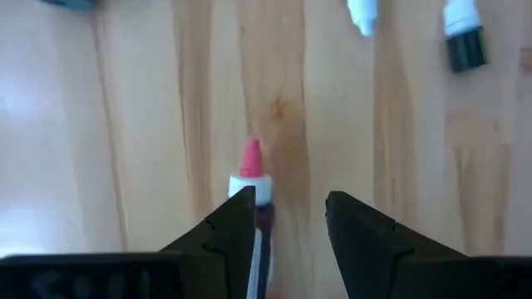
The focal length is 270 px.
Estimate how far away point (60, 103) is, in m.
0.19
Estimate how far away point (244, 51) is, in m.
0.18
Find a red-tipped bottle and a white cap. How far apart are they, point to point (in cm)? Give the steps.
Red-tipped bottle: at (252, 169), depth ≈ 18.6 cm
White cap: at (466, 19), depth ≈ 16.2 cm
Offset in the image plane ≈ 16.1 cm
Depth offset = 18.6 - 16.2 = 2.4 cm
Straight-line distance = sqrt(offset in the image plane^2 + depth offset^2) = sqrt(16.1^2 + 2.4^2) = 16.3 cm
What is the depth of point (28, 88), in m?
0.19
